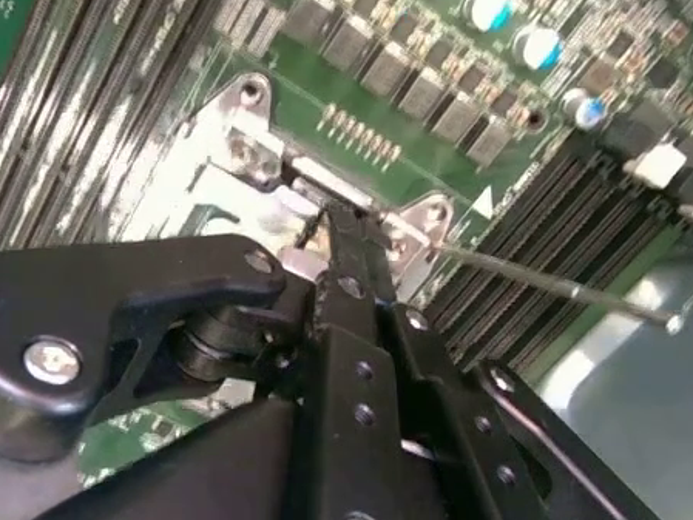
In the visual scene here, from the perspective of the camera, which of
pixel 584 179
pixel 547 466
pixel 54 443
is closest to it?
pixel 54 443

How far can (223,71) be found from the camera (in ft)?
0.47

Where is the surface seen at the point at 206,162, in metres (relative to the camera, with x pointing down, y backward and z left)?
(-0.024, -0.148, 0.034)

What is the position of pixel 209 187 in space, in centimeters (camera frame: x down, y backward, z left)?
(-1.8, -14.8, 3.3)

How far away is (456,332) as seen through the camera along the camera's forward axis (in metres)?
0.18

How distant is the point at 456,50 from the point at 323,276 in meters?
0.06

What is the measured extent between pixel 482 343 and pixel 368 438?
0.11 meters

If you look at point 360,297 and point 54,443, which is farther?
point 360,297

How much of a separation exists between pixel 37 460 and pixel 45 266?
0.03 meters

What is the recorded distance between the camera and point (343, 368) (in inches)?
3.52

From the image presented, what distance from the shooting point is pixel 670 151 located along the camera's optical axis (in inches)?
5.64

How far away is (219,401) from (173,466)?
0.12m

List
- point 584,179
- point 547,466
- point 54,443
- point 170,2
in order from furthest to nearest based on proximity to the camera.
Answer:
point 584,179, point 170,2, point 547,466, point 54,443

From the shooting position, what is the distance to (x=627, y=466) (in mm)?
157

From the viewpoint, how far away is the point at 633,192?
0.15 meters

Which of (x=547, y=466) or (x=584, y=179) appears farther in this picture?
(x=584, y=179)

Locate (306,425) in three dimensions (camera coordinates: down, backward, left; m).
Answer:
(0.021, -0.078, 0.005)

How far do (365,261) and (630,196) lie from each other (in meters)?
0.07

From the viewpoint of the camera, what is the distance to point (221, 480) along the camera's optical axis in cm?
6.7

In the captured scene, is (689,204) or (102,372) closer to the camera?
(102,372)

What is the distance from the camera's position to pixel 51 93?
5.46 inches

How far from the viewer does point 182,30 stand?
13.6cm
